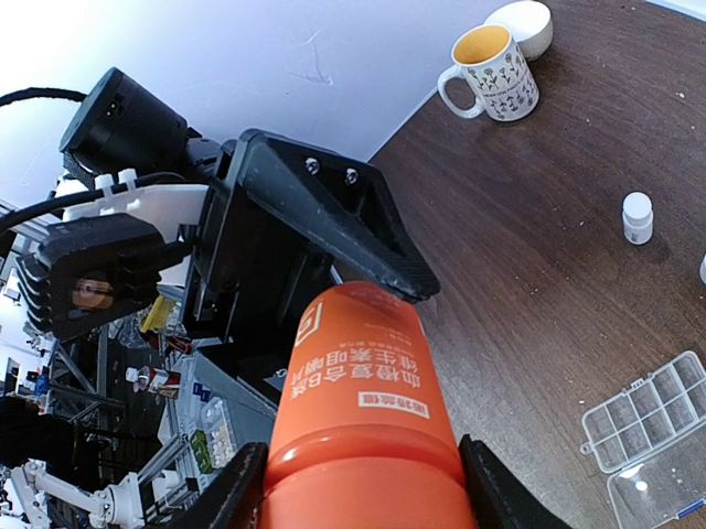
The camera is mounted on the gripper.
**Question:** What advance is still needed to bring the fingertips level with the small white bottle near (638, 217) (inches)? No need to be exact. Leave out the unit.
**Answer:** 8

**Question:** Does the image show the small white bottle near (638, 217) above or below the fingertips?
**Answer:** above

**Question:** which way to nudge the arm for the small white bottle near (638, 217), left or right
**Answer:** right

